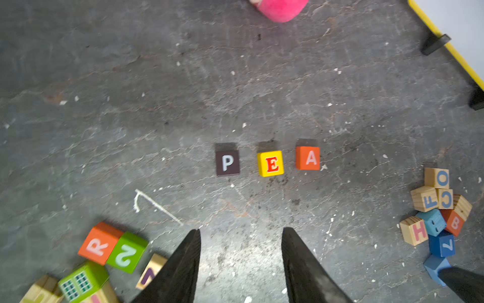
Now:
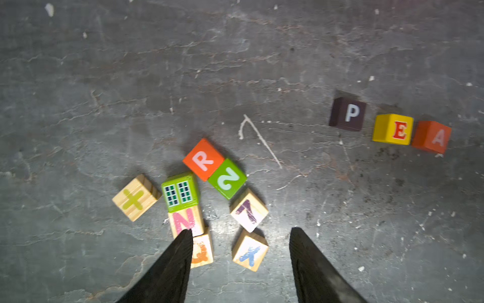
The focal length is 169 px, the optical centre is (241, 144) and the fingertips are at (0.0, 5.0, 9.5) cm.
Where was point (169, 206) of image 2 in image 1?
[70, 300]
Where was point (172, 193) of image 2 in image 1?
[70, 288]
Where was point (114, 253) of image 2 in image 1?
out of view
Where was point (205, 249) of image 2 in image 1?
out of view
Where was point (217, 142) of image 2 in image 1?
[115, 222]
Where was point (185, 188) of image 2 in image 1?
[83, 278]
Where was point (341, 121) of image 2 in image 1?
[221, 171]
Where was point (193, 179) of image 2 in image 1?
[90, 267]
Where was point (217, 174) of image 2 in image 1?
[114, 254]
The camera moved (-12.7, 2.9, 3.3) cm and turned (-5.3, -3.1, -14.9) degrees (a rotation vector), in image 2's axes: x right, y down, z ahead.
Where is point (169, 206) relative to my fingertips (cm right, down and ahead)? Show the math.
In image 1: (70, 300)
Lens distortion: small
Corrected for the turn = (70, 300) rotated by (5.3, 3.1, 14.9) degrees = (69, 225)
Disparity in x = 69 − 169 = -100 px
Pixels from centre = 69 − 241 = -172 px
Depth = (focal length × move right − pixels from centre × move ahead) ÷ disparity = (169 × (-12.7) − (-172) × 3.3) ÷ (-100) = (-2146.3 − (-567.6)) ÷ (-100) = -1578.7 ÷ (-100) = 15.8 cm
Right of the camera ≈ -6.8 cm
Down from the camera ≈ 5.4 cm
From the fingertips = (right, down, depth) − fingertips = (-6.8, 5.4, 15.8) − (0.0, 5.0, 9.5) = (-6.8, 0.4, 6.3) cm
Between the fingers? no
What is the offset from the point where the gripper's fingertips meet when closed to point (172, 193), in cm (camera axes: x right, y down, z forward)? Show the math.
In image 1: (70, 288)
Lens distortion: small
Corrected for the turn = (70, 288) rotated by (5.3, 3.1, 14.9) degrees = (71, 215)
Disparity in x = 71 − 172 = -101 px
Pixels from centre = 71 − 241 = -170 px
Depth = (focal length × move right − pixels from centre × move ahead) ÷ disparity = (169 × (-12.7) − (-170) × 3.3) ÷ (-101) = (-2146.3 − (-561)) ÷ (-101) = -1585.3 ÷ (-101) = 15.7 cm
Right of the camera ≈ -6.5 cm
Down from the camera ≈ 4.3 cm
From the fingertips = (right, down, depth) − fingertips = (-6.5, 4.3, 15.7) − (0.0, 5.0, 9.5) = (-6.5, -0.7, 6.2) cm
Between the fingers? no
